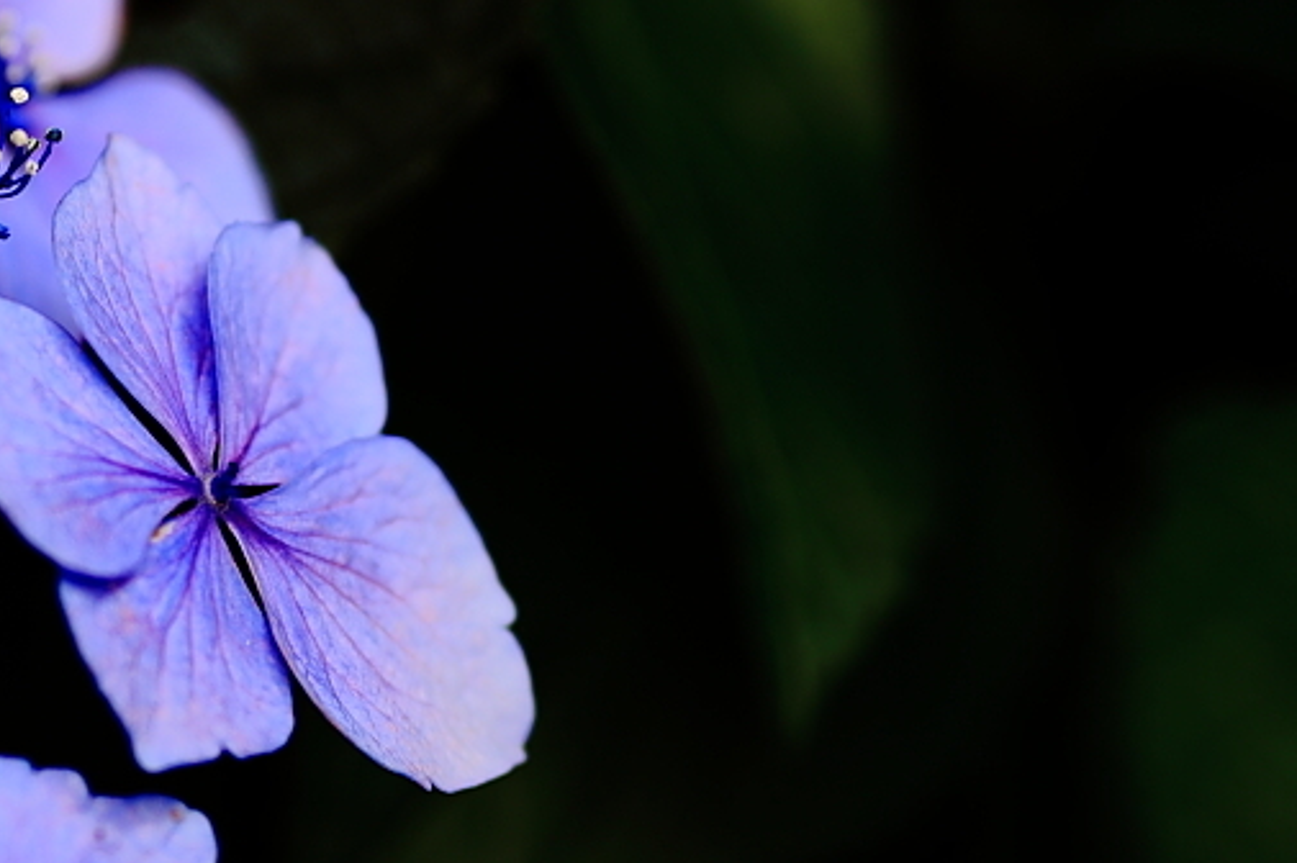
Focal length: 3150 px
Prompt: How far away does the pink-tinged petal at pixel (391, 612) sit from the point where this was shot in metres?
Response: The distance between the lens and the pink-tinged petal at pixel (391, 612) is 0.150 m.

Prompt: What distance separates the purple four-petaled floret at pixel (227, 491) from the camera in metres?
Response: From the lens, the purple four-petaled floret at pixel (227, 491) is about 0.151 m away.

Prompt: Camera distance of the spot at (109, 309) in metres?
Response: Seen from the camera, the spot at (109, 309) lies at a depth of 0.148 m.

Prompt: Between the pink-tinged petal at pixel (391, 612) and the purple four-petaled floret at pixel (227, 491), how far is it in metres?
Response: Between the purple four-petaled floret at pixel (227, 491) and the pink-tinged petal at pixel (391, 612), the distance is 0.010 m.

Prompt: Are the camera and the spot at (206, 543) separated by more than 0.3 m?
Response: no

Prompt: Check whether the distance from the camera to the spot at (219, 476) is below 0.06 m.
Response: no

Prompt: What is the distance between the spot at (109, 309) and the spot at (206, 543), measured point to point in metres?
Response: Taking depth into account, the spot at (109, 309) and the spot at (206, 543) are 0.012 m apart.

